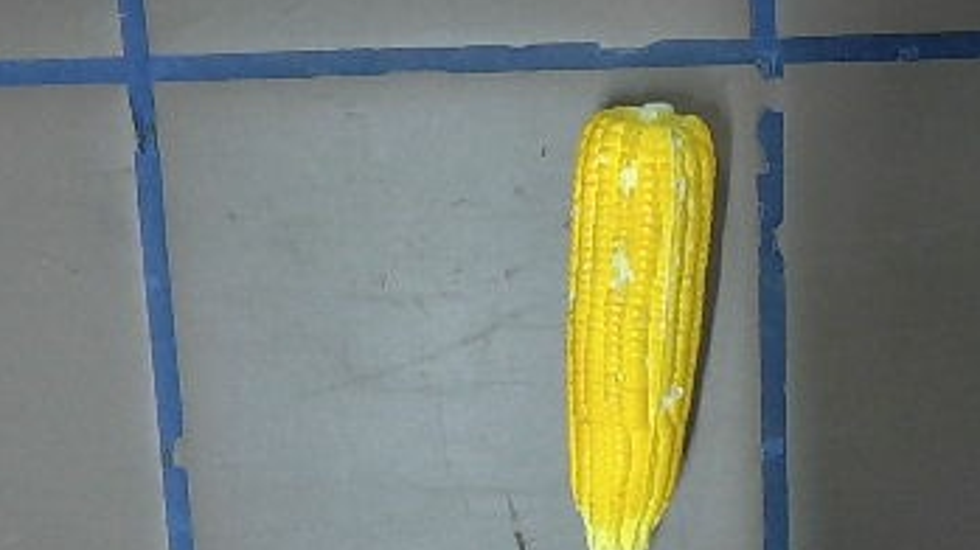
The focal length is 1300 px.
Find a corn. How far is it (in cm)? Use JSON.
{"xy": [644, 172], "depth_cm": 44.3}
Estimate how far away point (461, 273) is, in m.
0.501
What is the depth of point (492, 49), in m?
0.486
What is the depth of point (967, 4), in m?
0.478
